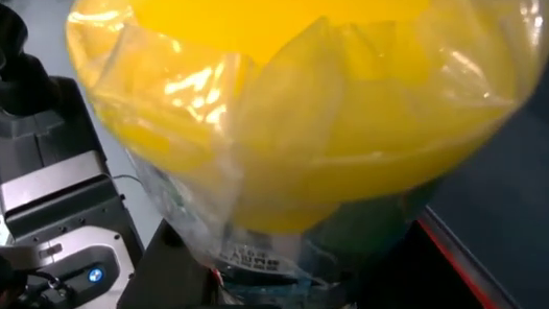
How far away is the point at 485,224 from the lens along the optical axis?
0.242 metres

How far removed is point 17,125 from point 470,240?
22.79 inches

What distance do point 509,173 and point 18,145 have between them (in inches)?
23.04

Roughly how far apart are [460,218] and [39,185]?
48.4cm

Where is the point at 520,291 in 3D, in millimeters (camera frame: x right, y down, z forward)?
(147, 83, 217)

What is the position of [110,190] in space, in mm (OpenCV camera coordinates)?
(-230, 51, 465)

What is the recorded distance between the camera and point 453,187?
26.1 cm

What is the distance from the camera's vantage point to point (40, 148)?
0.476 m

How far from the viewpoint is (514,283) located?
0.722 ft

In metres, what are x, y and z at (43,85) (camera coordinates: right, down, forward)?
(-0.346, -0.104, 0.491)

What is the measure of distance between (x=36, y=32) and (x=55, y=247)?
2227 millimetres

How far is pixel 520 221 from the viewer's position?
9.58 inches

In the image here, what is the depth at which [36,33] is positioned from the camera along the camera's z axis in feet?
6.704

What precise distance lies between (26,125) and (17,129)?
14 mm

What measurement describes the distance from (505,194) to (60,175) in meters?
0.499

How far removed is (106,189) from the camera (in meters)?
0.462

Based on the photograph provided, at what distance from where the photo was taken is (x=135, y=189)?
1332 millimetres

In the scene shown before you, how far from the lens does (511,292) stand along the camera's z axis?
217 mm
